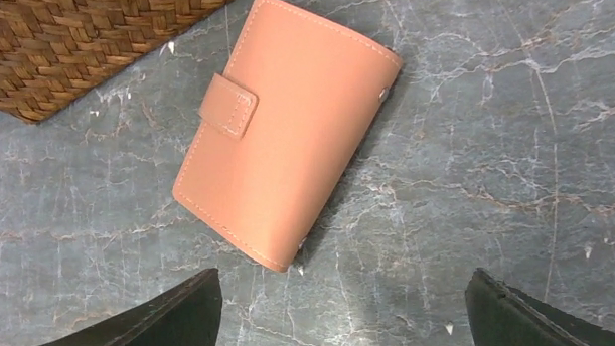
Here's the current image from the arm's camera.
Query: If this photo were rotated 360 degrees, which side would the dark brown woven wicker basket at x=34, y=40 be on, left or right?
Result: Left.
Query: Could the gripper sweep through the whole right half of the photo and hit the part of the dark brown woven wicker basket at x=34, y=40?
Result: No.
